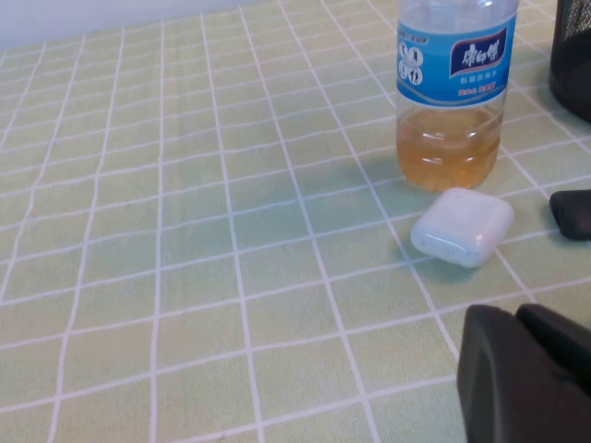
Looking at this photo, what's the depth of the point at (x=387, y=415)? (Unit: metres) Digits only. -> 0.237
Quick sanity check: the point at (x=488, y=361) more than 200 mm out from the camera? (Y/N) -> N
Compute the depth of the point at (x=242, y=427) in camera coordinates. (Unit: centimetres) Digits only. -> 24.3
